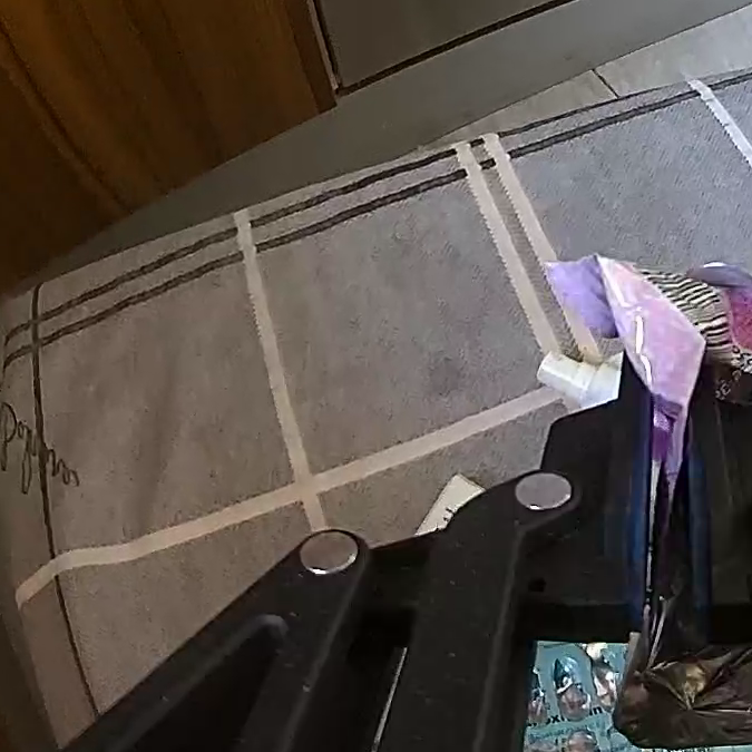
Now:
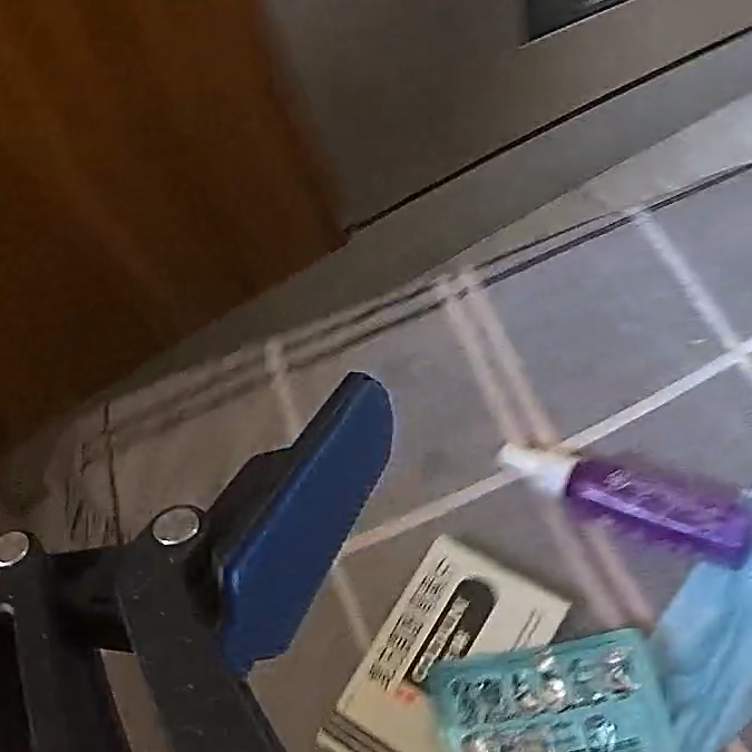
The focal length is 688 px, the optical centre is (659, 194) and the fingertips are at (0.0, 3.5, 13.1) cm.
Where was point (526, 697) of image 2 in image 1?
[571, 692]
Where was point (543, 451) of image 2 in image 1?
[591, 366]
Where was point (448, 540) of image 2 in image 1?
[465, 478]
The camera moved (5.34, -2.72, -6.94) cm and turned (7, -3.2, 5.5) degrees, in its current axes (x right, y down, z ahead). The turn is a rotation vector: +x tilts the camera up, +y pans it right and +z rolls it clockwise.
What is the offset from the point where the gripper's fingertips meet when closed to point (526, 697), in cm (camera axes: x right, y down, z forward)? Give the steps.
Same point in image 1: (571, 692)
Lens distortion: too large to triangulate
Depth ≈ 22.9 cm
Right of the camera ≈ -5.6 cm
Down from the camera ≈ 21.2 cm
Offset = (right, down, depth) - fingertips = (-5.6, 21.2, 22.9) - (0.0, 3.5, 13.1) = (-5.6, 17.7, 9.8) cm
Between the fingers? no
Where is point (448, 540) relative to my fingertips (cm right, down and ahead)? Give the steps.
Same point in image 1: (465, 478)
Lens distortion: too large to triangulate
Depth ≈ 28.4 cm
Right of the camera ≈ -10.0 cm
Down from the camera ≈ 16.3 cm
Offset = (right, down, depth) - fingertips = (-10.0, 16.3, 28.4) - (0.0, 3.5, 13.1) = (-10.0, 12.8, 15.3) cm
Between the fingers? no
